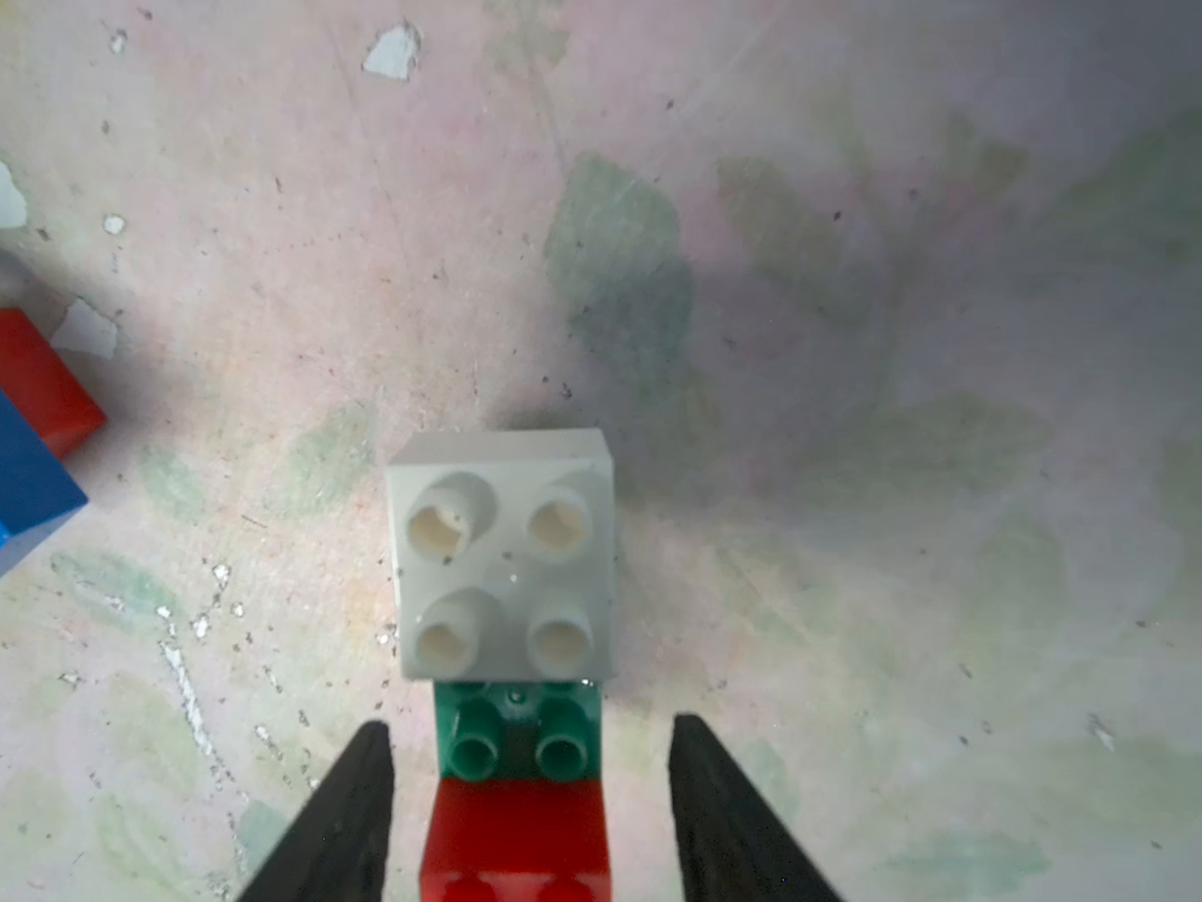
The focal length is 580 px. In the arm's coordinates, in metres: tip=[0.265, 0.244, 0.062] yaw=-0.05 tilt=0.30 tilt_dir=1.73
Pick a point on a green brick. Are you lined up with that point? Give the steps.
Green brick: pixel (512, 730)
Where the gripper would land: (524, 693)
Error right in the picture ≈ -0.003 m
Error up in the picture ≈ -0.007 m
Picture right, in the arm's axes = (cos(yaw), sin(yaw)) = (cos(-0.05), sin(-0.05)) = (0.999, -0.050)
Picture up, in the arm's axes = (-sin(yaw), cos(yaw)) = (0.050, 0.999)
Move = error right × picture right + error up × picture up = -0.003 × (0.999, -0.050) + (-0.007) × (0.050, 0.999) = (-0.003, -0.007) m
New position = tip + move = (0.265, 0.244) + (-0.003, -0.007) = (0.262, 0.237) m
Length of the move = √((-0.003)² + (-0.007)²) = 0.008 m
Lined up (within 0.02 m)? 0.008 < 0.02, so yes
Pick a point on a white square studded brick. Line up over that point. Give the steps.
White square studded brick: pixel (501, 503)
Where the gripper would land: (524, 693)
Error right in the picture ≈ -0.003 m
Error up in the picture ≈ 0.041 m
Picture right, in the arm's axes = (cos(yaw), sin(yaw)) = (cos(-0.05), sin(-0.05)) = (0.999, -0.050)
Picture up, in the arm's axes = (-sin(yaw), cos(yaw)) = (0.050, 0.999)
Move = error right × picture right + error up × picture up = -0.003 × (0.999, -0.050) + 0.041 × (0.050, 0.999) = (-0.001, 0.041) m
New position = tip + move = (0.265, 0.244) + (-0.001, 0.041) = (0.264, 0.285) m
Length of the move = √((-0.001)² + 0.041²) = 0.041 m
Lined up already (within 0.02 m)? 0.041 ≥ 0.02, so no
